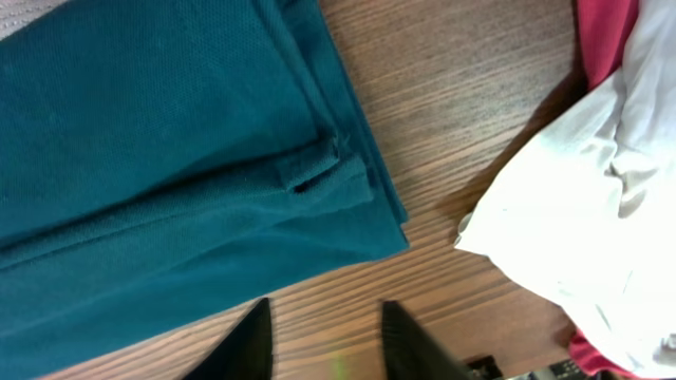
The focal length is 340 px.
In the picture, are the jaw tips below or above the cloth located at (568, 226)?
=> below
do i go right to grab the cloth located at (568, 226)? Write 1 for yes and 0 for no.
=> 1
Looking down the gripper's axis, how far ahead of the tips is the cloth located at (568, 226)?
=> 4.3 in
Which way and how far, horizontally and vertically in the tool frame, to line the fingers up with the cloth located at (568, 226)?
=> 5.6 in to the right, then 1.4 in down
